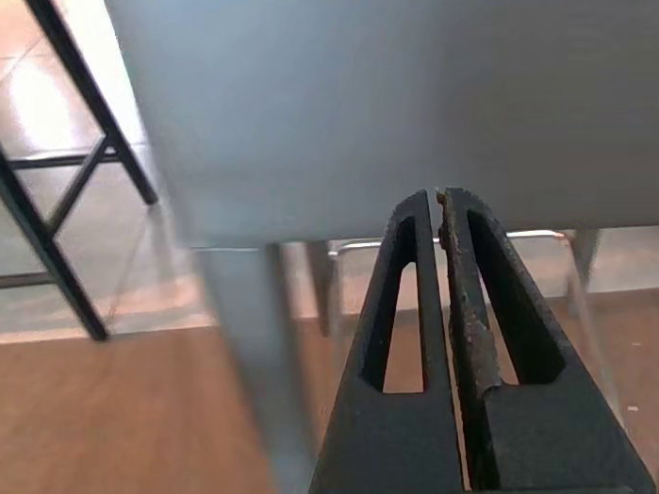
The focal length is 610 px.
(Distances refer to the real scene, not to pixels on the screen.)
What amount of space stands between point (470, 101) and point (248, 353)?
0.680 feet

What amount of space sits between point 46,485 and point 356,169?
77.4 centimetres

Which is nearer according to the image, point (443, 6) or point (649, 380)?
point (443, 6)

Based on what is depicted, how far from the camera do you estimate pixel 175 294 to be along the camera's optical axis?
110.5cm

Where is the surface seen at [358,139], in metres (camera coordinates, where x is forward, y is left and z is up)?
(0.283, -0.015, 0.051)

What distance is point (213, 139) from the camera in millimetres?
289

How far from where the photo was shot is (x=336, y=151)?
0.947 feet

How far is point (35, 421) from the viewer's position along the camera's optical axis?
0.939 m

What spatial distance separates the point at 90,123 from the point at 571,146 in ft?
5.109

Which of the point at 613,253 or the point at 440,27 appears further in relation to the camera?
the point at 613,253

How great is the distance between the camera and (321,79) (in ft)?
0.867

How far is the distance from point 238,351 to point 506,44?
0.238 meters

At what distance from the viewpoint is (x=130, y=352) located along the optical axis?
1017 millimetres

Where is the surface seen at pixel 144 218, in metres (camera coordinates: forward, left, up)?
(1.287, 0.374, 0.061)

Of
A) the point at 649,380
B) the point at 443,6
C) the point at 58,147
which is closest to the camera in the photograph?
the point at 443,6

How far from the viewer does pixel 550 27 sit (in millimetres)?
241

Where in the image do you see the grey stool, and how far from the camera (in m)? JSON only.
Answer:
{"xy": [500, 45], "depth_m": 0.247}

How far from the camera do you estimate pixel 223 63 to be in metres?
0.263
